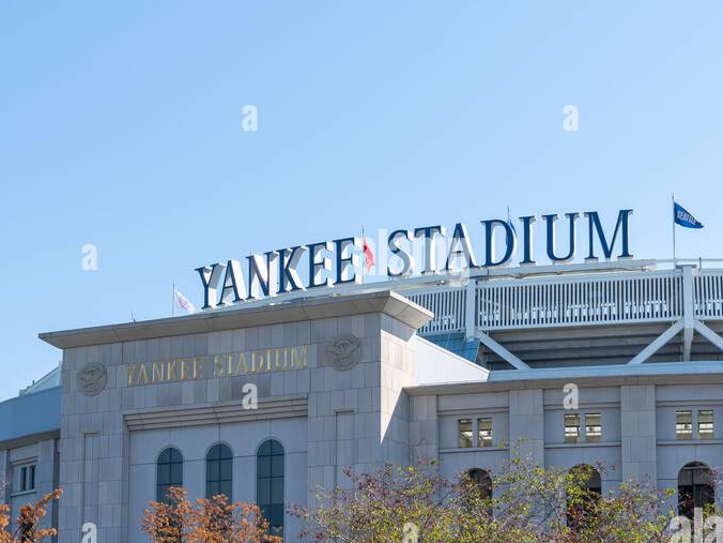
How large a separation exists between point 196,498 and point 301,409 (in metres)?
5.97

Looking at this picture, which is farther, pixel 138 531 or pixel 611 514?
pixel 138 531

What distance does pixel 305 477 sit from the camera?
61.2 meters

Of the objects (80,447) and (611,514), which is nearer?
(611,514)

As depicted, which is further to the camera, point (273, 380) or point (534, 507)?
point (273, 380)

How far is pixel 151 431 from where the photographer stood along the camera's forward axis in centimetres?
6537

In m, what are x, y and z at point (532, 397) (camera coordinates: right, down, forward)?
(7.08, 5.24, 63.32)

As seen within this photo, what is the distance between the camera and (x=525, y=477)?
4877 cm

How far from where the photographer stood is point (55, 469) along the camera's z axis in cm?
7381

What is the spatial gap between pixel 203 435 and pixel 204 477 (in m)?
1.75

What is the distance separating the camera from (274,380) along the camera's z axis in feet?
204

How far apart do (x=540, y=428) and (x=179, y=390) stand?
49.7 feet

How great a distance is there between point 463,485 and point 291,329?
46.7 feet

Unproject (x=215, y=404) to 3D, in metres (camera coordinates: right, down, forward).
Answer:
(-6.02, 5.48, 63.34)

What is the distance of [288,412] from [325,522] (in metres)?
16.6

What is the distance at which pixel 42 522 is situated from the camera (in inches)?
2860

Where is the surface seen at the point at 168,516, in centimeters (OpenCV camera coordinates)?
(-671, 852, 5331)

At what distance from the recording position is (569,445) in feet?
207

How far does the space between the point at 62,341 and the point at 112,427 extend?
4.65 meters

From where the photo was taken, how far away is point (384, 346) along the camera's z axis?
61229 millimetres

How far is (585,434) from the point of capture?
63.1 metres
